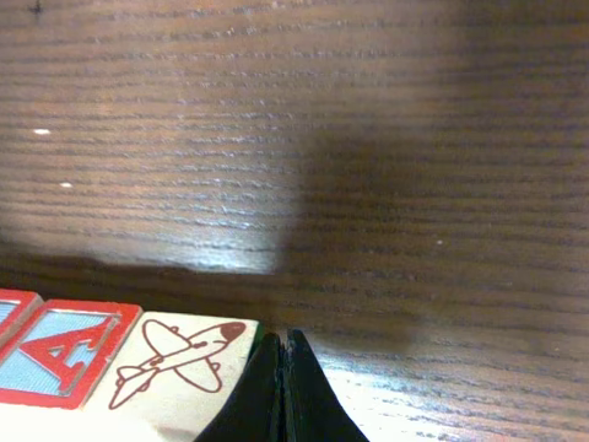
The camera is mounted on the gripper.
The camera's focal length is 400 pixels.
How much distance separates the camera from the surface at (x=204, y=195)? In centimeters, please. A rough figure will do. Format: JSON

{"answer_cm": 11}

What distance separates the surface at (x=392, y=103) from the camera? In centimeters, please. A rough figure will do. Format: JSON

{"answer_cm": 10}

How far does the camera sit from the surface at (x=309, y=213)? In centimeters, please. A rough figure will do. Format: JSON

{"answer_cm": 11}

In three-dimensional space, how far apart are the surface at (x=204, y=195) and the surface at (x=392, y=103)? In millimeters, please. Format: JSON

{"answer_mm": 55}

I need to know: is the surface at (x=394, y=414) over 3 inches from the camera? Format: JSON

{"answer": true}

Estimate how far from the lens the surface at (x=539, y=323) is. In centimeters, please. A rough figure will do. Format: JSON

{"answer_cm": 10}

